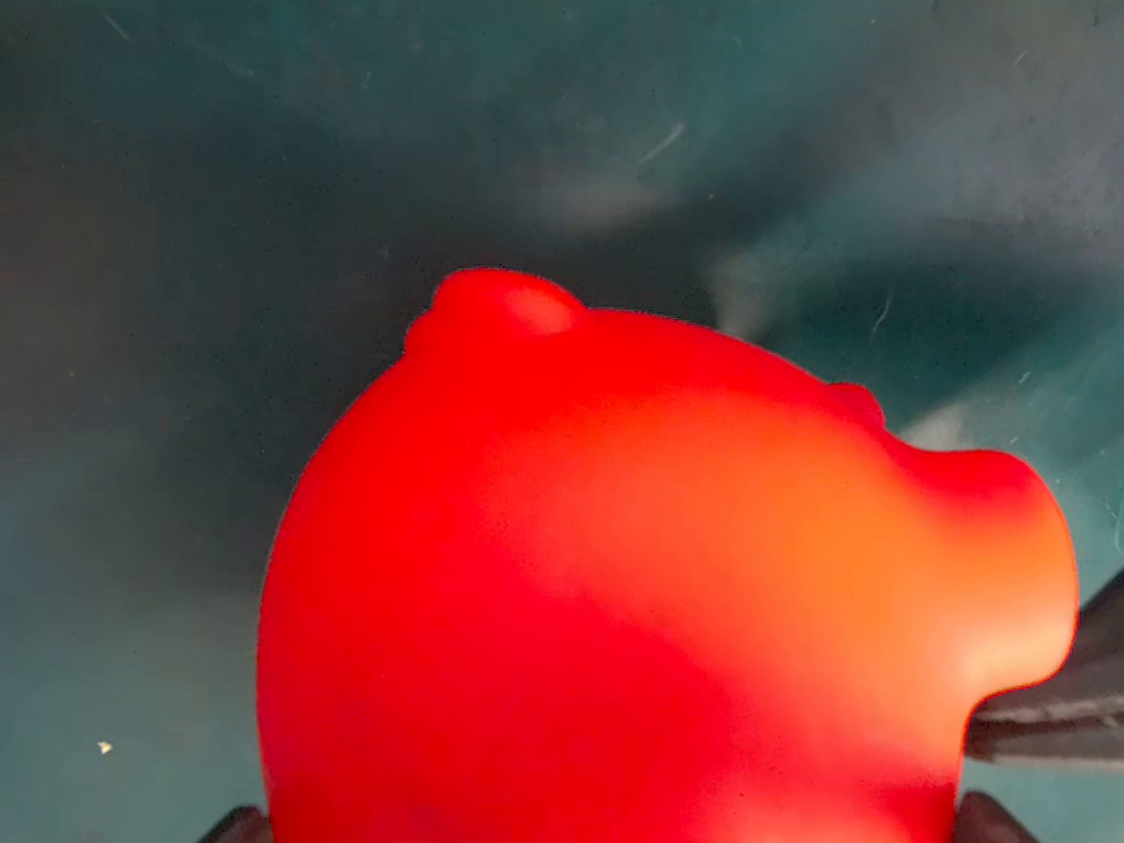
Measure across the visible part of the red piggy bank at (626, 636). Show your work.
True span ≈ 11.1 cm
Edge pixels: (259, 636), (1070, 636)
Apparent span = 1070 - 259 = 811 px
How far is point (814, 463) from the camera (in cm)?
9.4
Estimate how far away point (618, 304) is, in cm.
15.9
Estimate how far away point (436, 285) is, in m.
0.146
